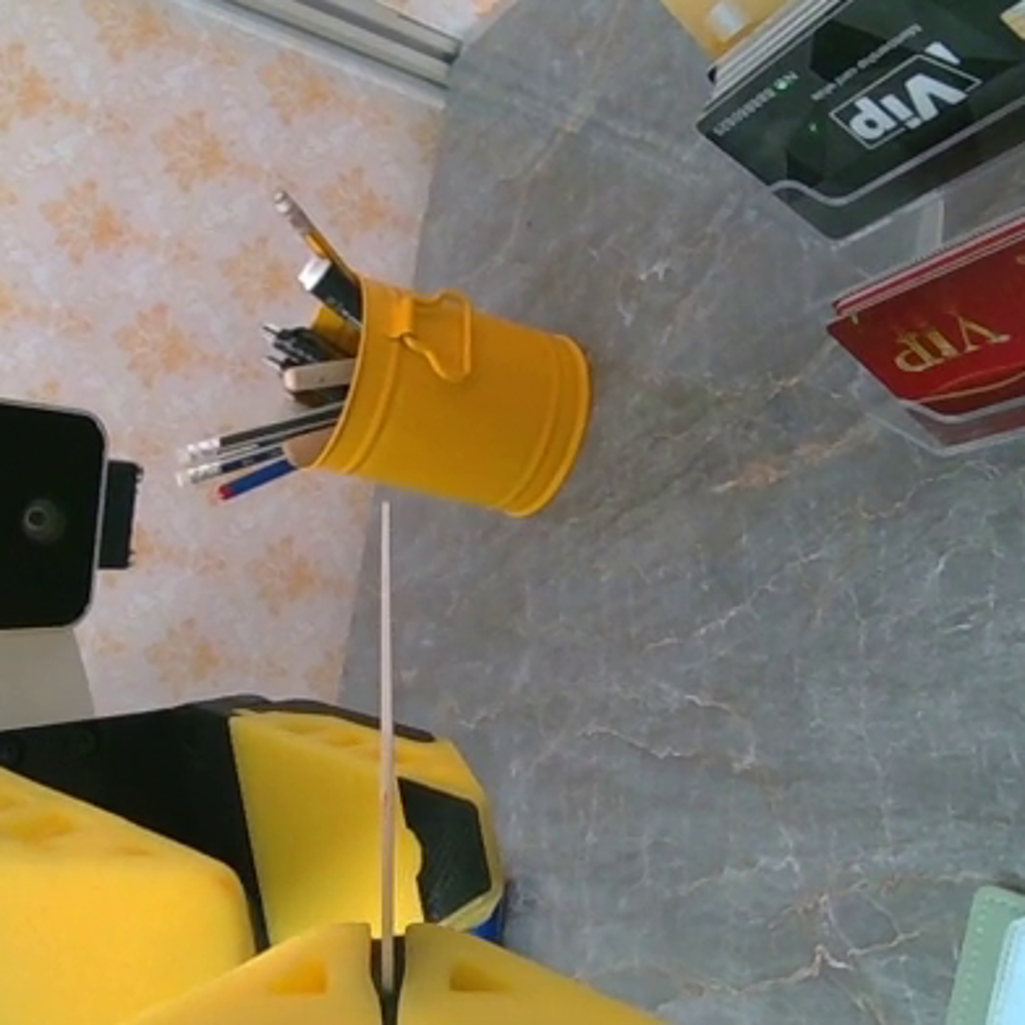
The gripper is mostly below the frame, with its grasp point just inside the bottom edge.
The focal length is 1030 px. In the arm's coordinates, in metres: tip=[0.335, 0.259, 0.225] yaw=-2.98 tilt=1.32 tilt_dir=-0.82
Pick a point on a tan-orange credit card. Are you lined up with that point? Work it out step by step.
Tan-orange credit card: at (728, 24)
Where the gripper would land if it went straight down: right of the picture
Error right in the picture: about -0.021 m
Error up in the picture: about 0.234 m
Picture right, in the arm's axes = (cos(yaw), sin(yaw)) = (cos(-2.98), sin(-2.98)) = (-0.987, -0.161)
Picture up, in the arm's axes = (-sin(yaw), cos(yaw)) = (0.161, -0.987)
Move = error right * picture right + error up * picture up = -0.021 * (-0.987, -0.161) + 0.234 * (0.161, -0.987) = (0.058, -0.228) m
Target = tip + move = (0.335, 0.259) + (0.058, -0.228) = (0.393, 0.031) m
Length of the move = sqrt(0.058^2 + (-0.228)^2) = 0.235 m
Lined up (within 0.02 m)? 0.235 >= 0.02, so no
